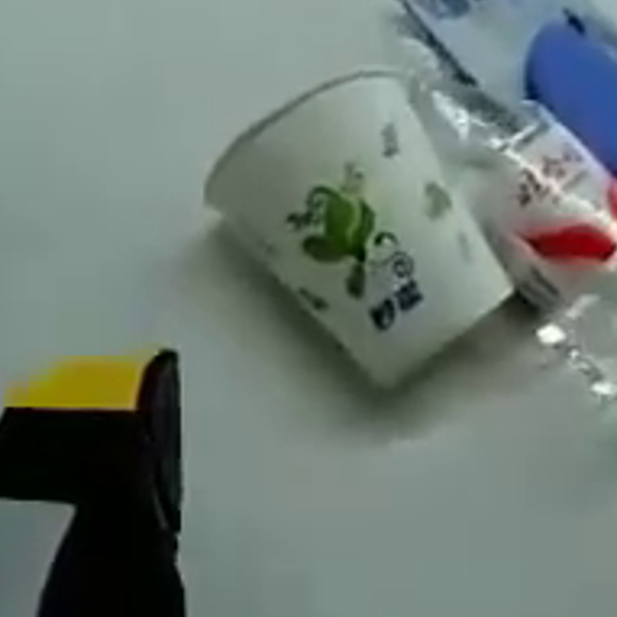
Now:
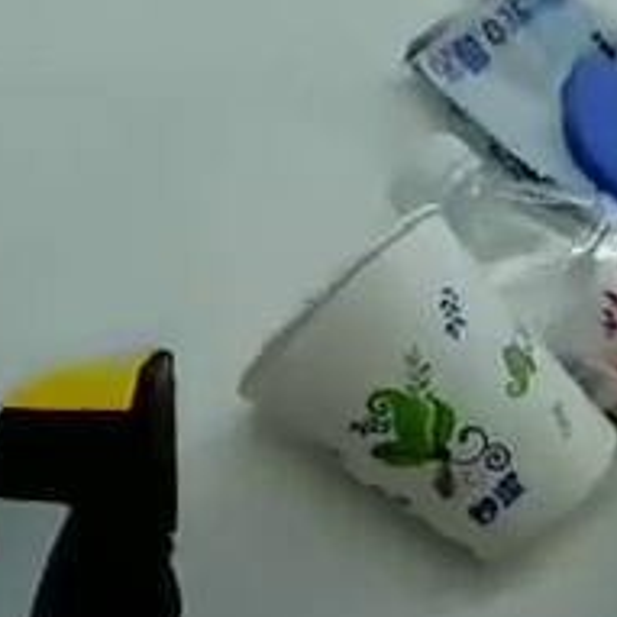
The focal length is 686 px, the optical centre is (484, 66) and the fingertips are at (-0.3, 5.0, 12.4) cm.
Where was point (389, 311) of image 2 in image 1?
[338, 128]
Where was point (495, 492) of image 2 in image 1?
[396, 296]
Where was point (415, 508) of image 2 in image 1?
[328, 316]
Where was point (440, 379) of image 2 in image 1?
[369, 188]
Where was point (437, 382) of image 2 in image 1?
[366, 190]
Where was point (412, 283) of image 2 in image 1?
[361, 112]
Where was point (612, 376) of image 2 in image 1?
[520, 247]
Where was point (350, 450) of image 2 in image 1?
[284, 245]
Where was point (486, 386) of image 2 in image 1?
[406, 203]
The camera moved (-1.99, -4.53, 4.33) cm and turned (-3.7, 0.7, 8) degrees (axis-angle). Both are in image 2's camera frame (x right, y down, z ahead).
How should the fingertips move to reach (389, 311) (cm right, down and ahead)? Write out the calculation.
Match in image 1: (338, 128)
Lens distortion: large, but it mostly cancels out here
Corrected for the turn = (338, 128) rotated by (3.7, -0.7, -8) degrees = (337, 104)
Parallax in y = 104 - 311 = -207 px
Pixels from centre = 104 - 66 = 38 px
Depth = (focal length * move down - pixels from centre * move ahead) / parallax = (686 * (-4.53) - 38 * 4.33) / (-207) = (-3107.58 - 164.54) / (-207) = -3272.12 / (-207) = 15.8 cm
Right of the camera ~ -2.3 cm
Down from the camera ~ 6.0 cm
Offset = (right, down, depth) - fingertips = (-2.3, 6.0, 15.8) - (-0.3, 5.0, 12.4) = (-2.0, 1.0, 3.4) cm
Between the fingers? no
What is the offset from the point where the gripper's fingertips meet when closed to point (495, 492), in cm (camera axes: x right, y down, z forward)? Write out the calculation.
Match in image 1: (396, 296)
Lens distortion: too large to triangulate
Depth ~ 13.8 cm
Right of the camera ~ 0.3 cm
Down from the camera ~ 10.0 cm
Offset = (right, down, depth) - fingertips = (0.3, 10.0, 13.8) - (-0.3, 5.0, 12.4) = (0.6, 5.0, 1.4) cm
Between the fingers? no
